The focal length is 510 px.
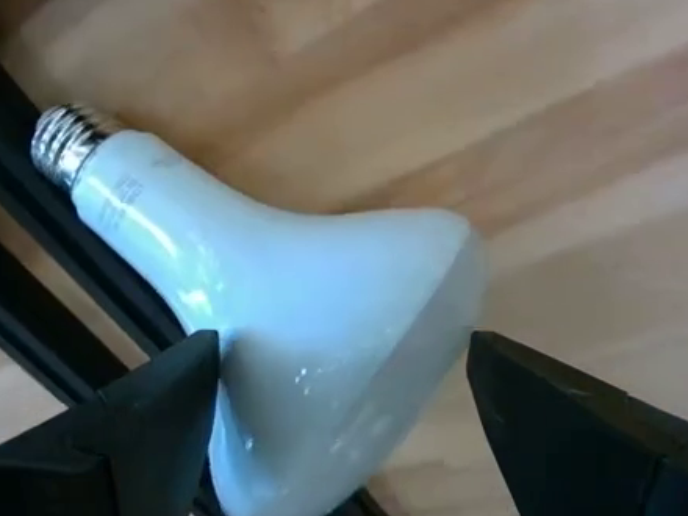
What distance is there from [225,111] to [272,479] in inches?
3.93

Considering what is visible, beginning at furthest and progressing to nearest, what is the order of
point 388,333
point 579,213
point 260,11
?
point 579,213 → point 260,11 → point 388,333

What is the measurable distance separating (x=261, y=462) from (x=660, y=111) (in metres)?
0.132

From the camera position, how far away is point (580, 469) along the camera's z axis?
0.241ft

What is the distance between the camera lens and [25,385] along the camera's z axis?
0.730 feet

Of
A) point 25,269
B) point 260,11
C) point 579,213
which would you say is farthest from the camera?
point 25,269

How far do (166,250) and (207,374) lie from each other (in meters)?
0.042

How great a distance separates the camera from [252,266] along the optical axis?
115mm

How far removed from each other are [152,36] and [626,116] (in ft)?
0.421

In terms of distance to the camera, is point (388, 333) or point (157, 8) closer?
point (388, 333)

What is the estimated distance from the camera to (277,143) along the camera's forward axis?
0.491 ft

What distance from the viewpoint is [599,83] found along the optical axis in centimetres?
13.5

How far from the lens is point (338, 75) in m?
0.138

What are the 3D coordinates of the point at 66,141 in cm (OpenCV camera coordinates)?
(-7.5, -3.2, 13.1)

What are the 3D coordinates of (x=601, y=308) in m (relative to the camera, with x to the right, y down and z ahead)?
(0.085, 0.017, 0.175)

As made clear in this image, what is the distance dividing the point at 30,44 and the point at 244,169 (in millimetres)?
70

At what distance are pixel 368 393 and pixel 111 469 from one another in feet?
0.187

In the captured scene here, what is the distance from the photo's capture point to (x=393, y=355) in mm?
103

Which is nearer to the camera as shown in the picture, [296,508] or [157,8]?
[296,508]

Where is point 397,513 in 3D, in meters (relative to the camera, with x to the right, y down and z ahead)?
(0.026, 0.127, 0.253)

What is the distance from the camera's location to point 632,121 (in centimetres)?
14.0

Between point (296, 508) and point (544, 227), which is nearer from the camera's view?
point (296, 508)

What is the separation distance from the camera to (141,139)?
0.435 ft
